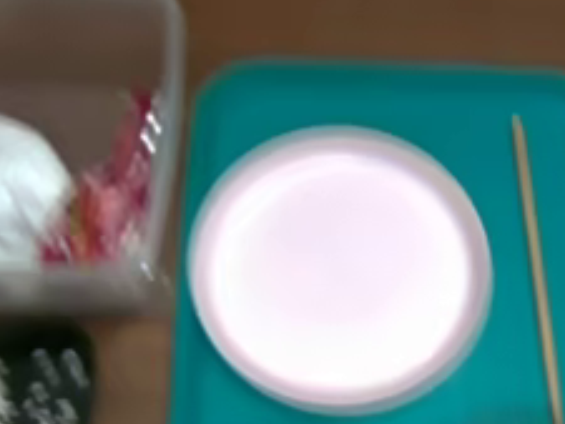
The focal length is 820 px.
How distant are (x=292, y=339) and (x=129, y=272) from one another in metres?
0.112

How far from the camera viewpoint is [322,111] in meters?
0.584

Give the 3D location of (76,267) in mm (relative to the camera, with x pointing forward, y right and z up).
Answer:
(449, -100, -28)

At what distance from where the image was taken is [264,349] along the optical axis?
50.8cm

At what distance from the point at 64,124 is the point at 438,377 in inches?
11.68

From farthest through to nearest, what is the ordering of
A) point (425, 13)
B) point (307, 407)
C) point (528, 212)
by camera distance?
point (425, 13) → point (528, 212) → point (307, 407)

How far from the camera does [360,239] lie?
1.772ft

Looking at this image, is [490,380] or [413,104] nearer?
[490,380]

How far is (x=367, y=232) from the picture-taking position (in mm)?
542

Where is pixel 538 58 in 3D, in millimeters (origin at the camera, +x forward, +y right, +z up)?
(610, 198, 120)

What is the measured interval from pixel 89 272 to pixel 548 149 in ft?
1.054

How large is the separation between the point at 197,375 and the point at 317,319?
77 millimetres

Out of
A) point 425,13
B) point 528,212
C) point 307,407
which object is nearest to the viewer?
point 307,407

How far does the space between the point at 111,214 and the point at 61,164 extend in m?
0.064

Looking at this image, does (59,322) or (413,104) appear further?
(413,104)

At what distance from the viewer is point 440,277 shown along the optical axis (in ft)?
1.727

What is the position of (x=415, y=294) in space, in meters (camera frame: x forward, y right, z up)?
(0.523, 0.086, -0.054)

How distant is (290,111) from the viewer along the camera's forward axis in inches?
23.00

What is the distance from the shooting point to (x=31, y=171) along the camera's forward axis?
52.8 centimetres

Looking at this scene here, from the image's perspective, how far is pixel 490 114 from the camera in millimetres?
583

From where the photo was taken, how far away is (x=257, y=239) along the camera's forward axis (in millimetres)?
539

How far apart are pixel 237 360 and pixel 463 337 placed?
13.6cm
